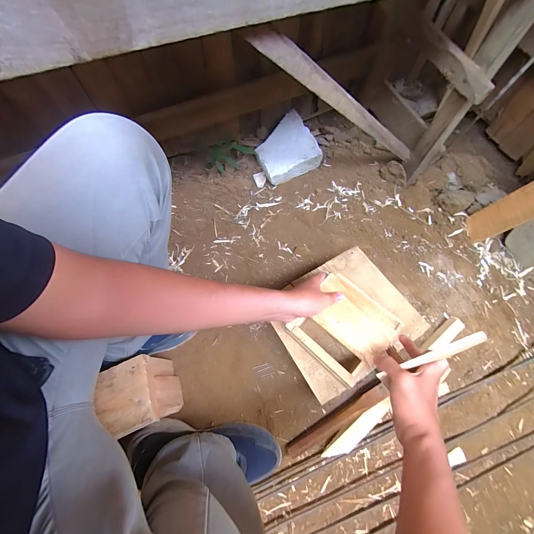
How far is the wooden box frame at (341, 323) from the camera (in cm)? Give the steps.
Edge pixels: (320, 283), (395, 342)
Real span: about 17.1 cm
Span in pixels = sqrt((395 - 320)^2 + (342 - 283)^2) = 95 px
Focal length: about 250 px
Distance = focal length * real span / span in pixels = 250 * 17.1 / 95 = 45.0 cm
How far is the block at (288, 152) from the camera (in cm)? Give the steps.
Edge pixels: (285, 114), (313, 170)
Real span: about 22.6 cm
Span in pixels = sqrt((313 - 285)^2 + (170 - 114)^2) = 63 px
Distance = focal length * real span / span in pixels = 250 * 22.6 / 63 = 89.7 cm
